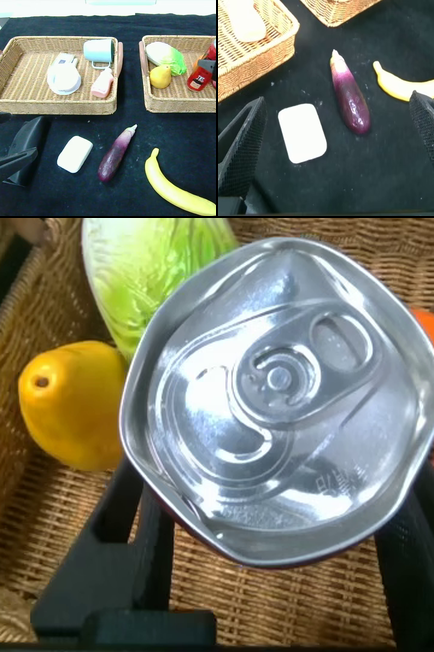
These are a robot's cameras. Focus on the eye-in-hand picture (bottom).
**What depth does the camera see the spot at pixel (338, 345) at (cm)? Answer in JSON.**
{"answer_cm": 9.2}

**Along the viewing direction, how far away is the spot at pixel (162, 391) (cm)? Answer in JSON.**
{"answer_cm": 9.7}

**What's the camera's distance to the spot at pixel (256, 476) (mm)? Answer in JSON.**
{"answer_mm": 88}

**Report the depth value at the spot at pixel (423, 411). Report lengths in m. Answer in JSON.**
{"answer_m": 0.088}

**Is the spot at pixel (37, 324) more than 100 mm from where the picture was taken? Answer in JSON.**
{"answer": true}

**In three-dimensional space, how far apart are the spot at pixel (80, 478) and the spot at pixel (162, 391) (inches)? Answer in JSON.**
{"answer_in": 6.8}

